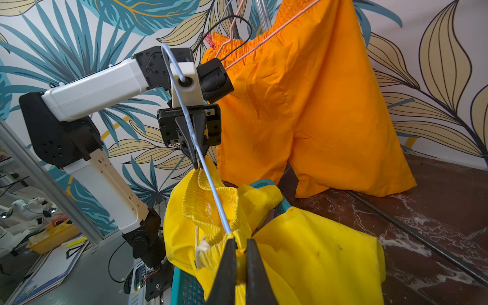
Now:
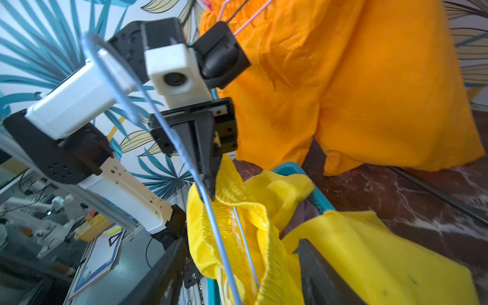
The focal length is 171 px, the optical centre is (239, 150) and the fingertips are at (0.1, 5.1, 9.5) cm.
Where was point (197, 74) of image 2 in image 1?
[198, 83]
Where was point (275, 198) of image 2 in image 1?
[249, 205]
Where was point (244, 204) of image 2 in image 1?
[221, 188]
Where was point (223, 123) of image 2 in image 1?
[211, 121]
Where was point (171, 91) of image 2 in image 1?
[181, 89]
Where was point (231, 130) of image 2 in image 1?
[216, 127]
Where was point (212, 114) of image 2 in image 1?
[204, 113]
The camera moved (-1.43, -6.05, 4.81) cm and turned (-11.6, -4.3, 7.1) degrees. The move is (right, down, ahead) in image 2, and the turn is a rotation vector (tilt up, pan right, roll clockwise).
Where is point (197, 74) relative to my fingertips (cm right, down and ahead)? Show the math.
Same point in image 1: (198, 83)
Lens distortion: small, but non-square pixels can throw off triangulation
Depth by eye ≈ 14.7 cm
Right of the camera ≈ -3.7 cm
Down from the camera ≈ -6.0 cm
From the fingertips = (right, down, depth) − fingertips = (-3.7, -6.0, 14.7) − (0.1, 5.1, 9.5) = (-3.8, -11.1, 5.2) cm
If I closed now, would that point be between the fingertips? no
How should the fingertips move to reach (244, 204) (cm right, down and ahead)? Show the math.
Same point in image 1: (221, 188)
Lens distortion: small
Without the rotation = (221, 188) rotated by (11.6, 4.3, -7.1) degrees = (237, 154)
Parallax in y = 154 − 204 = -50 px
Pixels from centre = 154 − 150 = 4 px
Depth = (focal length × move down − pixels from centre × move ahead) / parallax = (171 × (-6.05) − 4 × 4.81) / (-50) = (-1034.55 − 19.24) / (-50) = -1053.79 / (-50) = 21.1 cm
Right of the camera ≈ 0.6 cm
Down from the camera ≈ 6.2 cm
From the fingertips = (right, down, depth) − fingertips = (0.6, 6.2, 21.1) − (0.1, 5.1, 9.5) = (0.5, 1.1, 11.6) cm
If I closed now, would that point be between the fingertips? no
